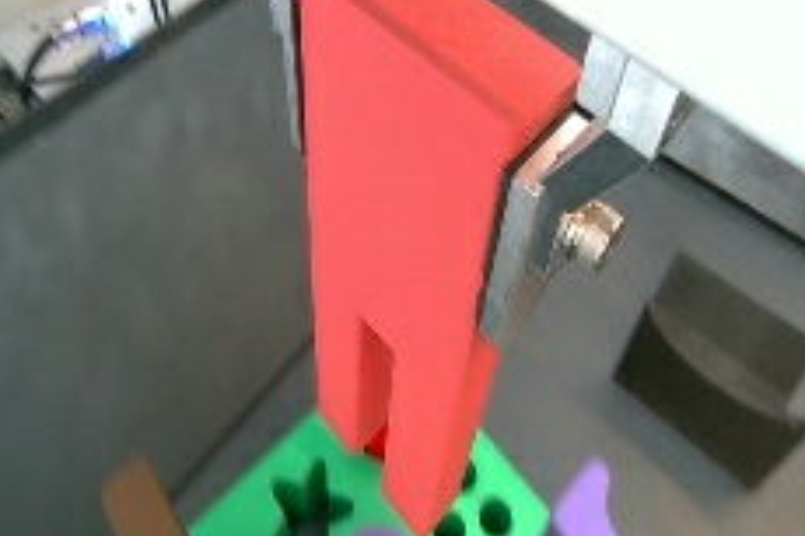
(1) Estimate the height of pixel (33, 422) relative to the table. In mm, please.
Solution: 73
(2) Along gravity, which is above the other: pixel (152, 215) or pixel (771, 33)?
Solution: pixel (771, 33)
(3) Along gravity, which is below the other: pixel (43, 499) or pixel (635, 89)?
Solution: pixel (43, 499)
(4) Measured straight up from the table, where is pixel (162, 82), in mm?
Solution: 148
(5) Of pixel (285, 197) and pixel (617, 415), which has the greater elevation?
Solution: pixel (285, 197)
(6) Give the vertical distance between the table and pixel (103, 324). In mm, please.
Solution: 83
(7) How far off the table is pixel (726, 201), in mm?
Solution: 0
